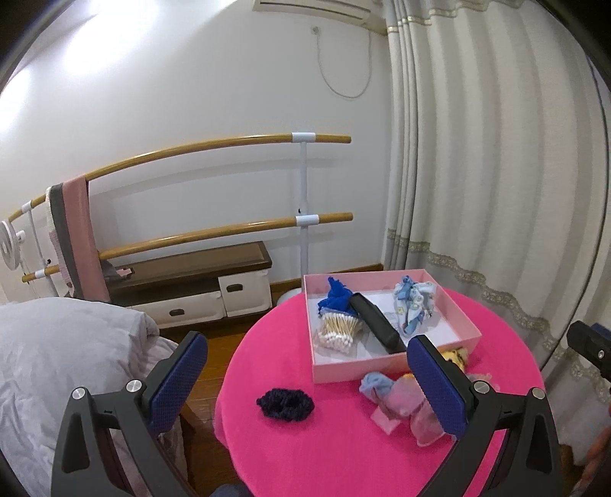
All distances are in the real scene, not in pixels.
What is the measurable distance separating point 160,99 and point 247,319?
5.096 feet

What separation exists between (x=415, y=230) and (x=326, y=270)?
81.1 centimetres

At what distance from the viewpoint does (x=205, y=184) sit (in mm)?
1339

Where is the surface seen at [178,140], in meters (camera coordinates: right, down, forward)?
(-0.773, -0.761, 1.140)

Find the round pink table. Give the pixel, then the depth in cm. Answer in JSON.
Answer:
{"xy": [336, 440], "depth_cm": 22.8}

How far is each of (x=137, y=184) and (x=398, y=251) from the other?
6.076 feet

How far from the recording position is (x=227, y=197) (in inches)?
56.18

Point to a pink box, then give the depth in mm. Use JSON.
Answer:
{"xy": [393, 369], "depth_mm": 309}

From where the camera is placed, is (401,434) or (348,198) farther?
(348,198)

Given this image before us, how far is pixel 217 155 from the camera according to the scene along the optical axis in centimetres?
128.4

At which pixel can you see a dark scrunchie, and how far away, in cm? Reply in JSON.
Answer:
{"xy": [285, 403], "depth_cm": 26.6}

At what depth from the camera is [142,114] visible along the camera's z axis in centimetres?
96.2

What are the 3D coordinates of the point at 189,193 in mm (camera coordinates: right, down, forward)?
(-735, -463, 1330)

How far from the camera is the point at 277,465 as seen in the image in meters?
0.199

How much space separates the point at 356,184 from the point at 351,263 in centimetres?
67.1

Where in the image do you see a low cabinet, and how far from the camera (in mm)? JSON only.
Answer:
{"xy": [191, 283], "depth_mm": 1278}

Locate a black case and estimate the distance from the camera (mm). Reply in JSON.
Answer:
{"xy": [376, 319], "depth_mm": 362}

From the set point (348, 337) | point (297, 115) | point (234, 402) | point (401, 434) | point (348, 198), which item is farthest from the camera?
point (348, 198)

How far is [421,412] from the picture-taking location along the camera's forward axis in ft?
0.707

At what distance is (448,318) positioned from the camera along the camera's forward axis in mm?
408

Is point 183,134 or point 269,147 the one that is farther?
point 269,147

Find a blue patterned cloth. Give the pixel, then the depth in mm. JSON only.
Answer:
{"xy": [414, 306], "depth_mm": 397}

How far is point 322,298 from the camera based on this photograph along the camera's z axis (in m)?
0.501
